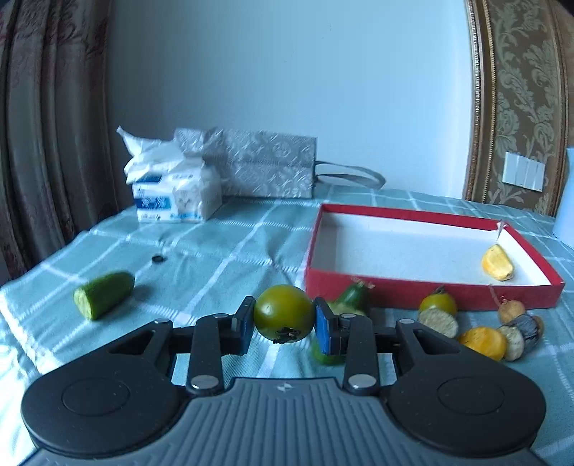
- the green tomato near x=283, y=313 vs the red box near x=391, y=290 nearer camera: The green tomato.
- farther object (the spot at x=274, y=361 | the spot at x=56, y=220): The spot at x=56, y=220.
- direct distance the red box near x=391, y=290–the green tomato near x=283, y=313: 12.9 cm.
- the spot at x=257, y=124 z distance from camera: 75.9 cm.
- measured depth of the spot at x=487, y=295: 20.1 cm.
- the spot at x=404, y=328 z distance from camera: 8.8 cm.
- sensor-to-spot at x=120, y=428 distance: 3.8 cm.
